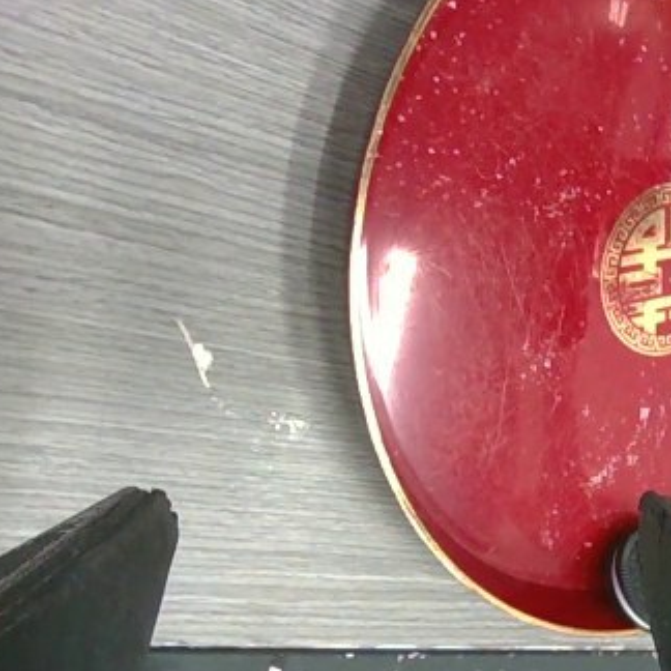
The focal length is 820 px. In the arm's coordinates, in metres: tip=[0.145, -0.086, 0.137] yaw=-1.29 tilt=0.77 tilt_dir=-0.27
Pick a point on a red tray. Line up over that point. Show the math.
Red tray: at (653, 197)
Spot straight below the gripper: (219, 382)
Gap right in the image ≈ 0.174 m
Gap up in the image ≈ 0.060 m
Image right, in the arm's axes = (cos(yaw), sin(yaw)) = (cos(-1.29), sin(-1.29)) = (0.277, -0.961)
Image up, in the arm's axes = (-sin(yaw), cos(yaw)) = (0.961, 0.277)
Move = gap right * image right + gap up * image up = 0.174 * (0.277, -0.961) + 0.060 * (0.961, 0.277) = (0.106, -0.151) m
New position = tip + move = (0.145, -0.086) + (0.106, -0.151) = (0.251, -0.237) m
Distance to move = sqrt(0.106^2 + (-0.151)^2) = 0.184 m
Lined up already (within 0.02 m)? 0.184 >= 0.02, so no
